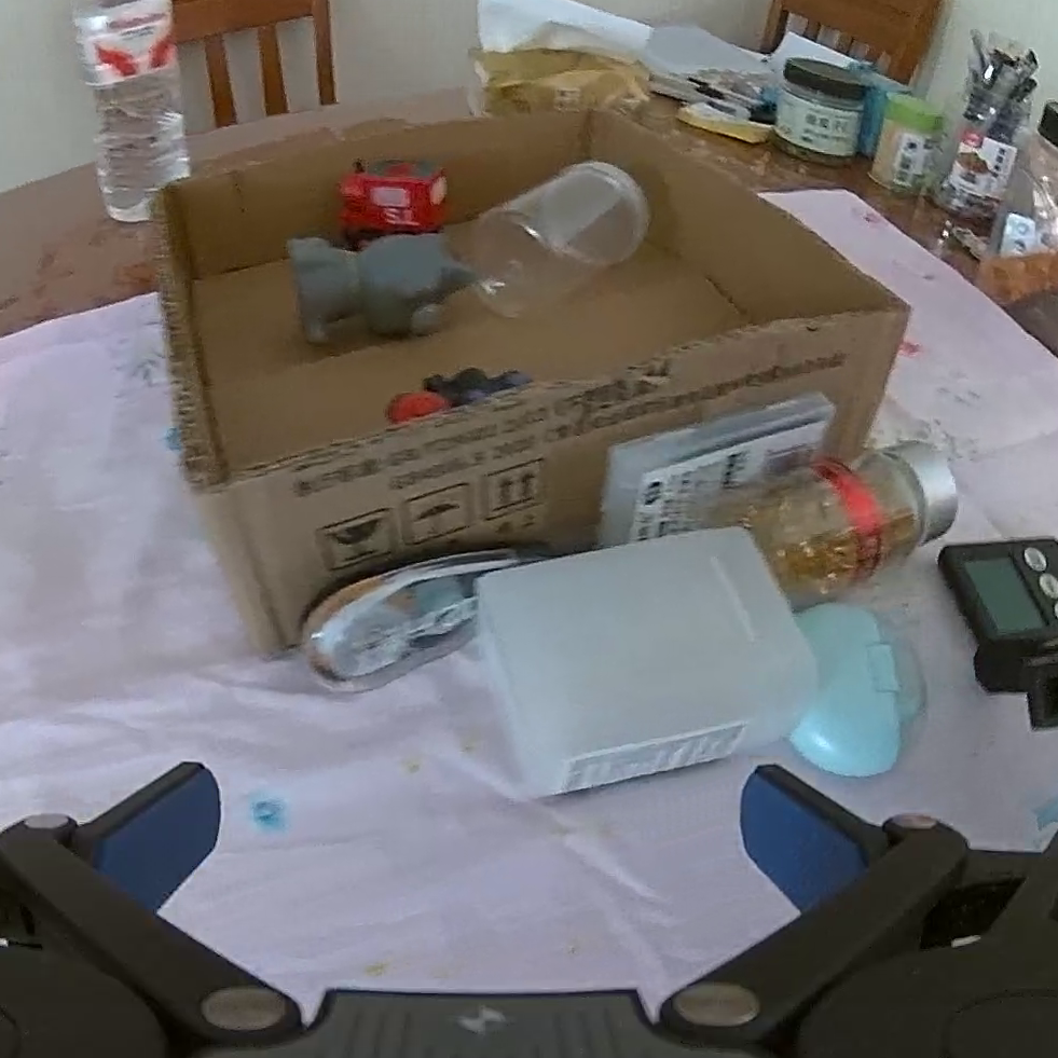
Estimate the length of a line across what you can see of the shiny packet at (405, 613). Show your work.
Physical span: about 7.9 cm
Edge pixels: (307, 661), (540, 549)
Span in pixels = sqrt((540 - 307)^2 + (661 - 549)^2) = 259 px
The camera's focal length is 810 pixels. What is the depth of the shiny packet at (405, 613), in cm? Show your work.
Depth = focal length * physical span / span in pixels = 810 * 7.9 / 259 = 24.7 cm
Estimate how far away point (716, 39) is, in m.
1.169
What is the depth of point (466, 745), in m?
0.231
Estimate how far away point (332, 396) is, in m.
0.304
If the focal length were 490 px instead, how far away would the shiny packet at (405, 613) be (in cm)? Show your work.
Depth = focal length * physical span / span in pixels = 490 * 7.9 / 259 = 14.9 cm
